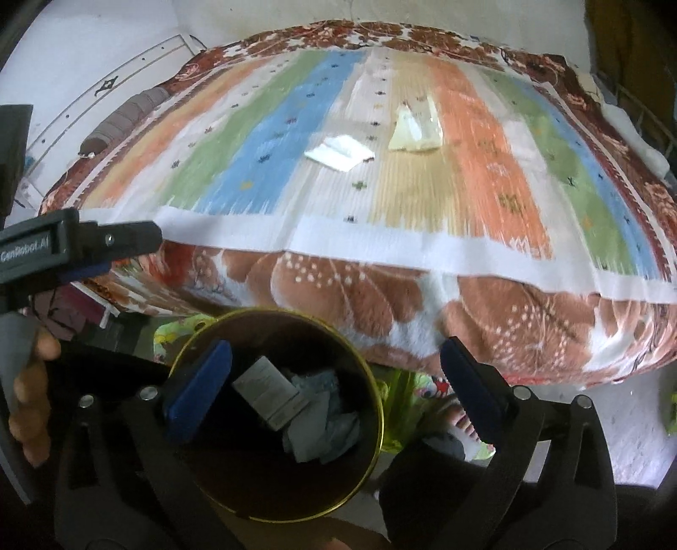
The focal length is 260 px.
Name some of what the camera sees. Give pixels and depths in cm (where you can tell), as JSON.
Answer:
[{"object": "clear yellowish plastic wrapper", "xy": [417, 127]}, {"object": "brown bolster", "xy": [123, 119]}, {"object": "green patterned mat", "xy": [406, 389], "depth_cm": 46.0}, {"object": "white paper", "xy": [341, 153], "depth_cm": 31.0}, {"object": "bed", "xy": [339, 288], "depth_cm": 23.4}]

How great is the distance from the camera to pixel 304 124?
1.252ft

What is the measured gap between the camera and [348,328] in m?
0.256

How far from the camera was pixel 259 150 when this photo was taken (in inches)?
13.88

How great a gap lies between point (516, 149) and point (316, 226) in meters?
0.363

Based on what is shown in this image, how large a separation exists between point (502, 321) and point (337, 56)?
2.785 feet

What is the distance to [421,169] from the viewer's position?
29.2 cm

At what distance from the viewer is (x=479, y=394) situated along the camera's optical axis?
7.5 cm

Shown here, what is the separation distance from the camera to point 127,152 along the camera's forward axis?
46.3cm

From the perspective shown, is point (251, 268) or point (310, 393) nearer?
point (251, 268)

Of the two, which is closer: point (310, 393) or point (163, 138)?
point (310, 393)

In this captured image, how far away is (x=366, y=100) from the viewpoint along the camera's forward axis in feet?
1.354

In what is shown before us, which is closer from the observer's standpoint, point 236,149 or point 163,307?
point 236,149

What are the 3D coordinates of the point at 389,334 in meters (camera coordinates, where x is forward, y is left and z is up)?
(0.245, -0.052, -0.065)

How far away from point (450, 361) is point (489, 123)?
465mm

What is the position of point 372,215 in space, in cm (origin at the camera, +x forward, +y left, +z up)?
(25.6, -3.7, 5.3)

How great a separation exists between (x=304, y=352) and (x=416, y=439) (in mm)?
229

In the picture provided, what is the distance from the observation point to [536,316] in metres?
0.196
